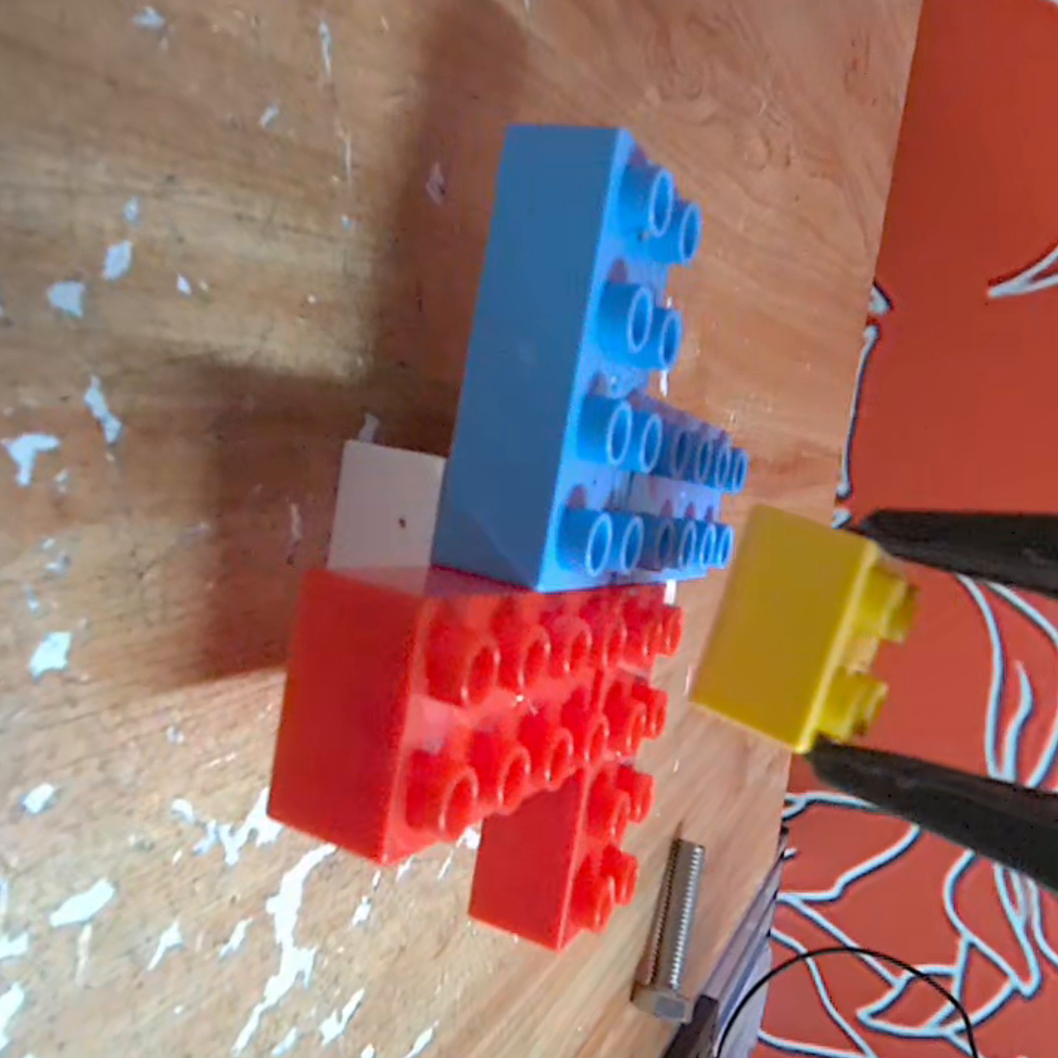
Prompt: If the yellow brick located at (812, 604) were pushed sideways toward the image's nearest edge, would it go left or right?
Response: Right.

Prompt: If a sheet slid horizontally across the camera's lens and covered the blue brick located at (584, 486) before the yellow brick located at (812, 604), which side did it come in from, right or left?
Response: Left.

